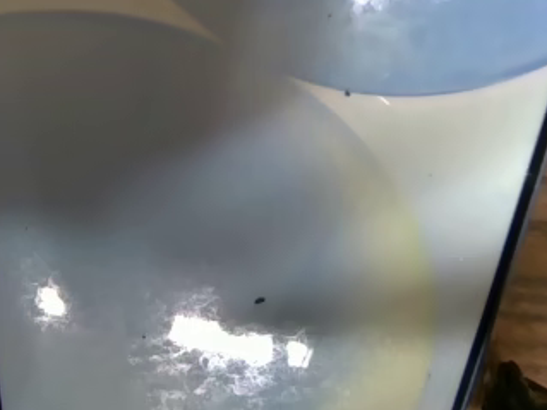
How far is the handset @ (227, 203) from me, looking through this camera?
=> About 2.9 in
How far is the surface at (384, 170) from me, looking through this camera?
=> About 2.9 in
How far is the surface at (91, 50) from me, looking through this camera?
=> About 2.6 in
How far is the surface at (110, 319) from me, looking through this camera?
=> About 3.2 in
How far is the surface at (535, 141) from me, looking through this camera?
=> About 2.8 in
How far is the surface at (172, 220) from me, looking through this camera?
=> About 2.9 in
What is the depth value of the surface at (504, 79)?
=> About 2.7 in
Estimate the distance from the camera to the surface at (424, 304).
=> About 3.2 in
